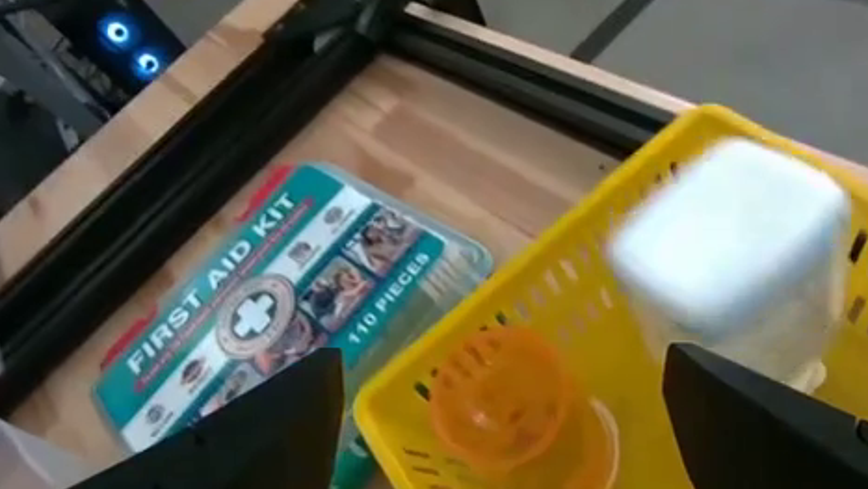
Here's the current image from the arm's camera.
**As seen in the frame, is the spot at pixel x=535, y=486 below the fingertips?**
yes

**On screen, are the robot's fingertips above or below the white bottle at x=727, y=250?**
below

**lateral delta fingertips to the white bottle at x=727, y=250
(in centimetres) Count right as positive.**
+5

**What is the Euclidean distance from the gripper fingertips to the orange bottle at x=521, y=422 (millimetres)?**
82

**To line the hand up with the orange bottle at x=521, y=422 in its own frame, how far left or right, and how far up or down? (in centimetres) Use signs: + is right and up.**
+1, -5

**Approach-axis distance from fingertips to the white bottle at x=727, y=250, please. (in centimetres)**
4

